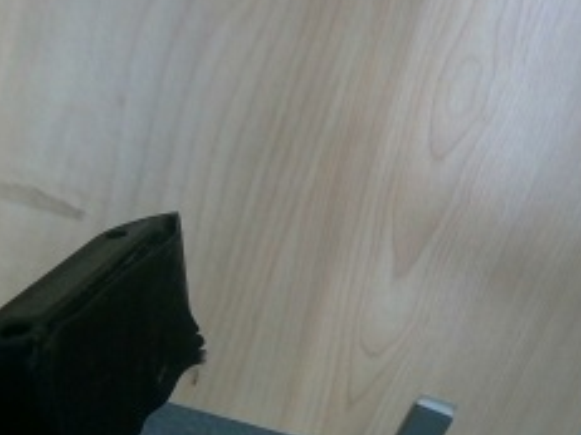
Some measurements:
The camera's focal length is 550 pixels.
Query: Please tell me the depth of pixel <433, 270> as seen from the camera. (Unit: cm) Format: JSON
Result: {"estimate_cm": 24.1}
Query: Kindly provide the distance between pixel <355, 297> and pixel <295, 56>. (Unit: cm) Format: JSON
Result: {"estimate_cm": 10.9}
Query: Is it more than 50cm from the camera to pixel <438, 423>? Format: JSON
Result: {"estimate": false}
